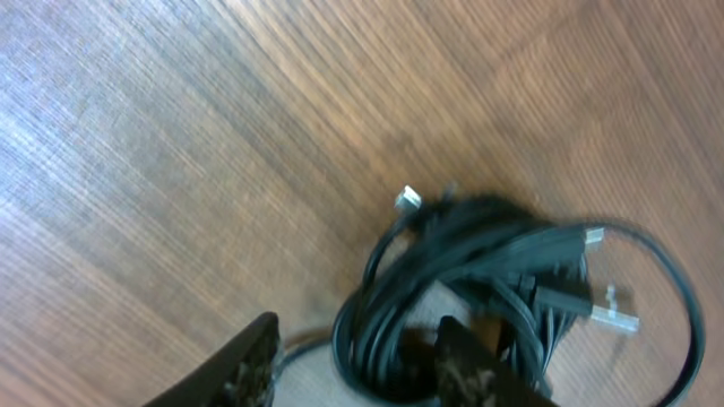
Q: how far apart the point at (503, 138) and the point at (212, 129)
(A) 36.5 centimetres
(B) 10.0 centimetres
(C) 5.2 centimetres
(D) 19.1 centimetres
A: B
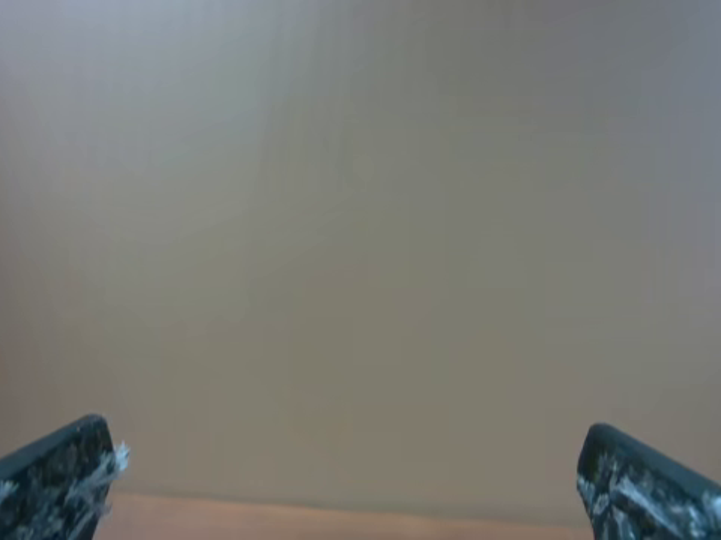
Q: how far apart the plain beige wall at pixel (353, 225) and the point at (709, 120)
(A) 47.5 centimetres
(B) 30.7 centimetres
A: A
